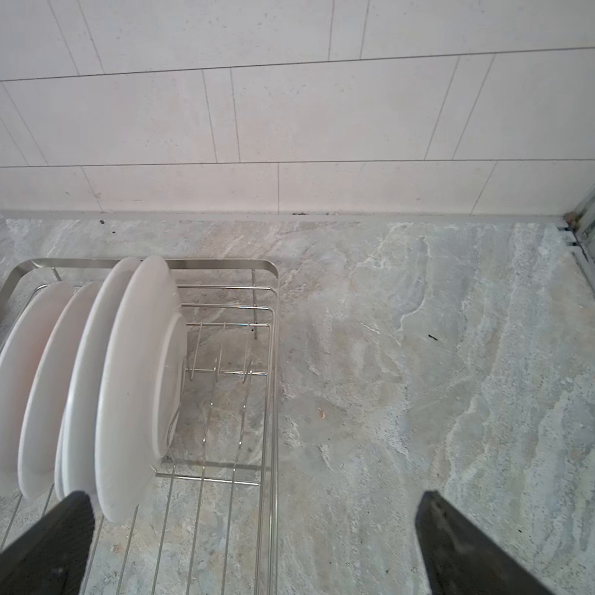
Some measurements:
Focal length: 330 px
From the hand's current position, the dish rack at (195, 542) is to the left.
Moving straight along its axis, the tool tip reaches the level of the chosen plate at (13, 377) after 5 inches.
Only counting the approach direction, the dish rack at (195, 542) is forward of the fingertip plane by 5 inches.
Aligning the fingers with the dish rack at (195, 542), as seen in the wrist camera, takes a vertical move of 9 inches down.
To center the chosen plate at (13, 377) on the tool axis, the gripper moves 7 inches to the left and 2 inches down.
